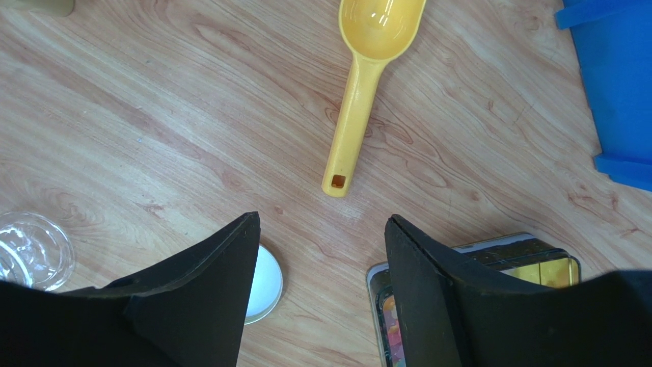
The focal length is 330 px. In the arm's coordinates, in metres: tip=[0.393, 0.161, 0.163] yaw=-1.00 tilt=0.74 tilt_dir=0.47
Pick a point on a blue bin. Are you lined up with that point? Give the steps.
Blue bin: at (612, 76)
Spot straight below the gripper: (307, 178)
Offset right in the image ≈ 0.244 m
Offset up in the image ≈ 0.082 m
Image right, in the arm's axes = (cos(yaw), sin(yaw)) = (cos(-1.00), sin(-1.00)) = (0.540, -0.841)
Image up, in the arm's axes = (-sin(yaw), cos(yaw)) = (0.841, 0.540)
Move = offset right × image right + offset up × image up = 0.244 × (0.540, -0.841) + 0.082 × (0.841, 0.540) = (0.201, -0.161) m
New position = tip + move = (0.393, 0.161) + (0.201, -0.161) = (0.594, 0.000) m
Distance to move = √(0.201² + (-0.161)²) = 0.258 m
Lined up (within 0.02 m)? 0.258 ≥ 0.02, so no
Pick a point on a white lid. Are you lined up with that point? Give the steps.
White lid: at (264, 279)
Spot straight below the gripper: (307, 178)
Offset right in the image ≈ -0.041 m
Offset up in the image ≈ -0.096 m
Image right, in the arm's axes = (cos(yaw), sin(yaw)) = (cos(-1.00), sin(-1.00)) = (0.540, -0.841)
Image up, in the arm's axes = (-sin(yaw), cos(yaw)) = (0.841, 0.540)
Move = offset right × image right + offset up × image up = -0.041 × (0.540, -0.841) + (-0.096) × (0.841, 0.540) = (-0.103, -0.017) m
New position = tip + move = (0.393, 0.161) + (-0.103, -0.017) = (0.290, 0.144) m
Distance to move = √((-0.103)² + (-0.017)²) = 0.104 m
Lined up (within 0.02 m)? 0.104 ≥ 0.02, so no
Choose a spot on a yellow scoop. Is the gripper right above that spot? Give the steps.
Yellow scoop: at (356, 114)
Spot straight below the gripper: (307, 178)
Offset right in the image ≈ 0.037 m
Offset up in the image ≈ 0.052 m
Image right, in the arm's axes = (cos(yaw), sin(yaw)) = (cos(-1.00), sin(-1.00)) = (0.540, -0.841)
Image up, in the arm's axes = (-sin(yaw), cos(yaw)) = (0.841, 0.540)
Move = offset right × image right + offset up × image up = 0.037 × (0.540, -0.841) + 0.052 × (0.841, 0.540) = (0.064, -0.003) m
New position = tip + move = (0.393, 0.161) + (0.064, -0.003) = (0.457, 0.158) m
Distance to move = √(0.064² + (-0.003)²) = 0.064 m
Lined up (within 0.02 m)? 0.064 ≥ 0.02, so no
